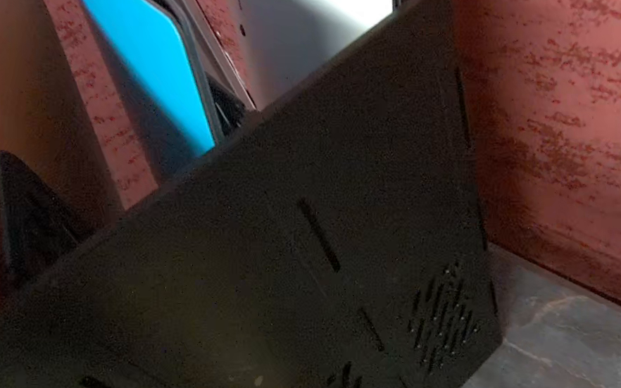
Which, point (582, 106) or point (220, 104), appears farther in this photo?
point (582, 106)

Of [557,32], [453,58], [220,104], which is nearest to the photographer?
[220,104]

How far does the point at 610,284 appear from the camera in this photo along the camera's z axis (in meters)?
0.34

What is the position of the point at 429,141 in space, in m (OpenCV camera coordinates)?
(0.052, -0.021, 0.198)

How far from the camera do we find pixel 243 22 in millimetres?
358

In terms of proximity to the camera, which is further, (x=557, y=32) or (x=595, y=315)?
(x=595, y=315)

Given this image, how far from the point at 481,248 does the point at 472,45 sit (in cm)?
12.3

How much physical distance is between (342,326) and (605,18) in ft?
0.63

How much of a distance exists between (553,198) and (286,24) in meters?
0.22

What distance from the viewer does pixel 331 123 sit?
16.7cm

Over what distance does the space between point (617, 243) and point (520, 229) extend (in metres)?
0.09

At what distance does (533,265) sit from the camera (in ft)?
1.25

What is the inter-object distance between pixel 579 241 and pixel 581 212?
0.113 ft

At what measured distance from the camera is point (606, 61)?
0.23 metres

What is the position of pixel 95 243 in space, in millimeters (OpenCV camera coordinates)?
(-54, 13, 142)

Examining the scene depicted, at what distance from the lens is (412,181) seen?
203mm

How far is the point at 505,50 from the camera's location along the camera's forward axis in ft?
0.91

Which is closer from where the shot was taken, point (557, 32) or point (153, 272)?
point (153, 272)

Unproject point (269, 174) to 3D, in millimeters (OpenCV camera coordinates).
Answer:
(-11, -5, 162)

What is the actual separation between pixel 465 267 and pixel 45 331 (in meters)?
0.20

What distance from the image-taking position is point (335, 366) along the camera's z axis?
23.2 centimetres

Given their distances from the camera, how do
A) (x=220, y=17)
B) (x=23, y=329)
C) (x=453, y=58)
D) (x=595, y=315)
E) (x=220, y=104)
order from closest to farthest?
1. (x=23, y=329)
2. (x=220, y=104)
3. (x=453, y=58)
4. (x=595, y=315)
5. (x=220, y=17)

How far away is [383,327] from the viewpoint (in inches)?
9.53
